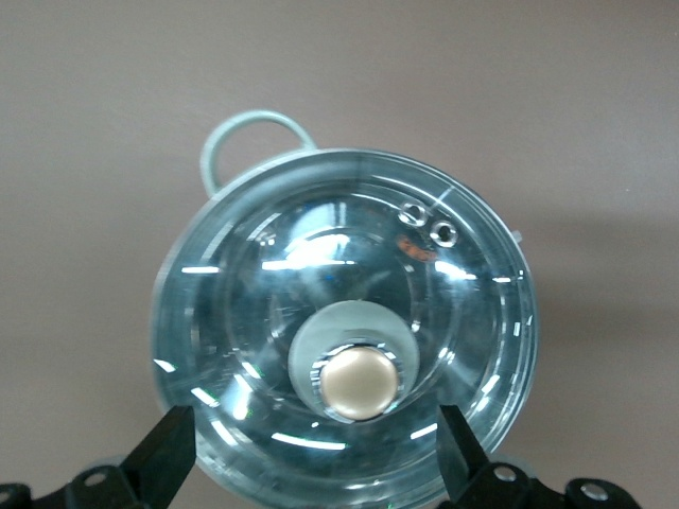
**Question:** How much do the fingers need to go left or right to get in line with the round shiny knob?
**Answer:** Right: 0.7 inches

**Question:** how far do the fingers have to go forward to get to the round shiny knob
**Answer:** Around 1.2 inches

